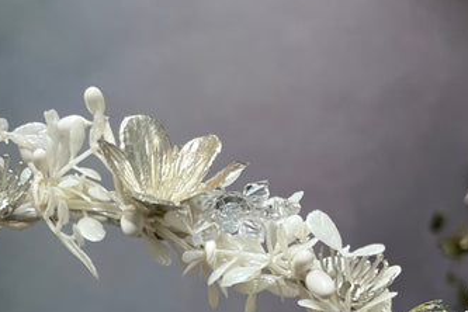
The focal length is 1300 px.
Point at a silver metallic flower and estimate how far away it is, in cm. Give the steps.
Position in the image: (162, 165)
Opposite edges: (100, 152), (235, 177)
Span in the image = sqrt((235 - 100)^2 + (177 - 152)^2) = 137 px
Physical span ≈ 4.2 cm
Distance = focal length * physical span / span in the image = 1300 * 4.2 / 137 = 39.9 cm
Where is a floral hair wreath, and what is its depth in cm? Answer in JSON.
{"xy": [207, 245], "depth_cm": 38.7}
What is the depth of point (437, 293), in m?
0.568
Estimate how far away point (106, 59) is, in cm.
56.7
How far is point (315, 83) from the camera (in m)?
0.568
